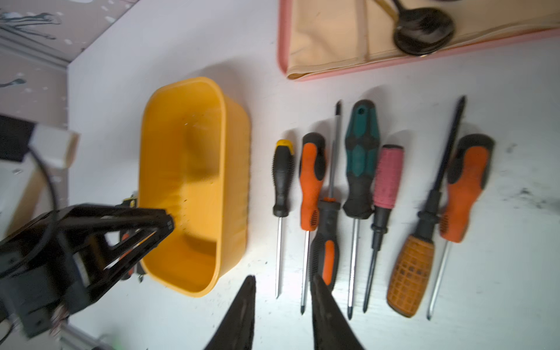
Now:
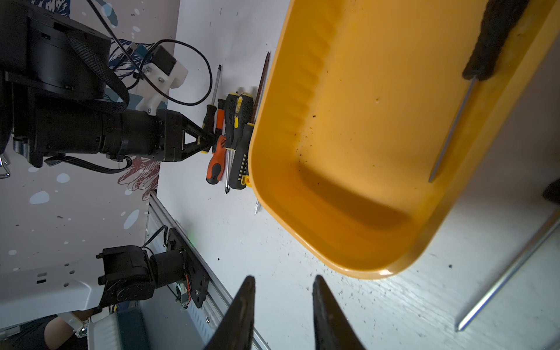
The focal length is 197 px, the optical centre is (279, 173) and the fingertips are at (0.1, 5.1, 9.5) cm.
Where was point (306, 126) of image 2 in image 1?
[182, 208]
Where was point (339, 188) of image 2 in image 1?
[210, 242]
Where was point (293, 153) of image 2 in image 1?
[179, 230]
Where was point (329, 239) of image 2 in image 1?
[198, 279]
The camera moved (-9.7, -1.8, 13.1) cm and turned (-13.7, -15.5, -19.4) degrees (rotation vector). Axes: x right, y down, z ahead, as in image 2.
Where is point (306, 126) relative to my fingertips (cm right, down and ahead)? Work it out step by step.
Match in image 1: (182, 208)
Lens distortion: small
Corrected for the turn = (182, 208) rotated by (13.7, 15.5, 19.4) degrees = (243, 137)
Parallax in x = 243 - 306 = -63 px
Pixels from centre = 243 - 279 = -36 px
Depth = (focal length * move right - pixels from centre * move ahead) / parallax = (197 * (-9.7) - (-36) * 13.1) / (-63) = (-1910.9 - (-471.6)) / (-63) = -1439.3 / (-63) = 22.8 cm
Right of the camera ≈ 3.1 cm
Down from the camera ≈ -5.2 cm
From the fingertips = (right, down, depth) - fingertips = (3.1, -5.2, 22.8) - (0.1, 5.1, 9.5) = (3.0, -10.3, 13.3) cm
Would the fingertips close on that exact spot? no
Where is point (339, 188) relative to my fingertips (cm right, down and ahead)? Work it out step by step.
Match in image 1: (210, 242)
Lens distortion: small
Corrected for the turn = (210, 242) rotated by (13.7, 15.5, 19.4) degrees = (257, 175)
Parallax in x = 257 - 339 = -82 px
Pixels from centre = 257 - 279 = -22 px
Depth = (focal length * move right - pixels from centre * move ahead) / parallax = (197 * (-9.7) - (-22) * 13.1) / (-82) = (-1910.9 - (-288.2)) / (-82) = -1622.7 / (-82) = 19.8 cm
Right of the camera = (x - centre x) * depth / focal length = (339 - 279) * 19.8 / 197 = 6.0 cm
Down from the camera = (y - centre y) * depth / focal length = (188 - 173) * 19.8 / 197 = 1.5 cm
From the fingertips = (right, down, depth) - fingertips = (6.0, 1.5, 19.8) - (0.1, 5.1, 9.5) = (5.9, -3.6, 10.3) cm
Would the fingertips close on that exact spot? no
